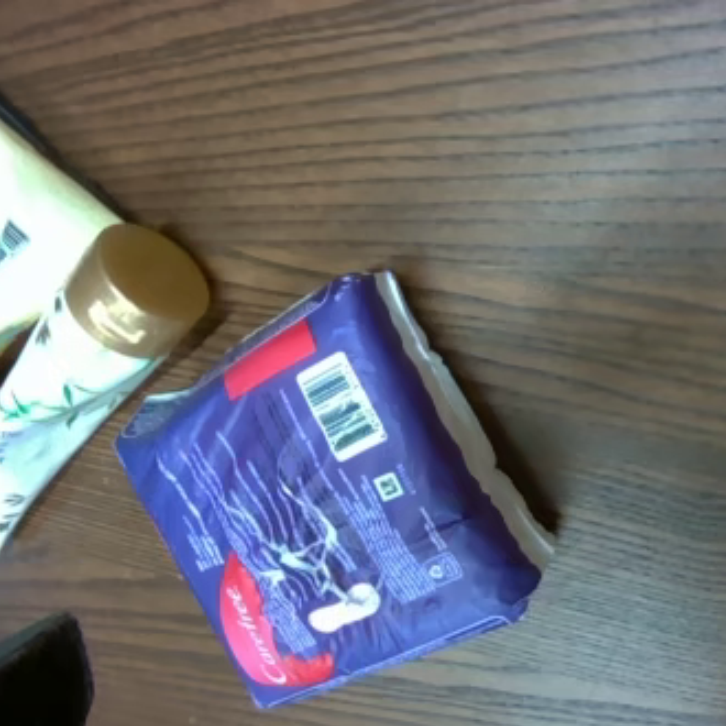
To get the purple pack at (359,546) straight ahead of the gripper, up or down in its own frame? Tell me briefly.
You'd move down.

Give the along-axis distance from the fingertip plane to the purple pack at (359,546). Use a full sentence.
The approach-axis offset between the TCP and the purple pack is 0.127 m.

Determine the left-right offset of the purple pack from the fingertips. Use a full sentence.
Measured left/right from the fingertips, the purple pack sits 0.024 m to the left.

